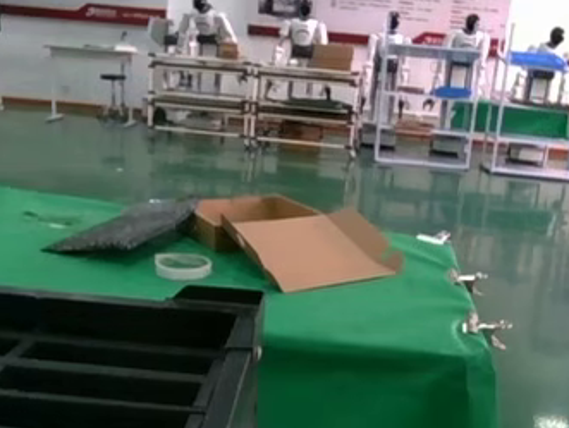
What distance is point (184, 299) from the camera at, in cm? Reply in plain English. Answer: The distance from the camera to point (184, 299) is 49.6 centimeters.
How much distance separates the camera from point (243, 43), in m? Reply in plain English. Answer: Point (243, 43) appears at a camera distance of 7.161 meters.
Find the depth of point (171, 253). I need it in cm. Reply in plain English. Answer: Relative to the camera, point (171, 253) sits at a depth of 114.0 centimeters.
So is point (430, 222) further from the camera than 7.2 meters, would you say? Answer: No.
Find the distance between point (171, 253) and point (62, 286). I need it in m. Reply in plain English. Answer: In the real scene, point (171, 253) and point (62, 286) are separated by 0.204 meters, point to point.
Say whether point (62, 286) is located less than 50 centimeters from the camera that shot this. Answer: No.
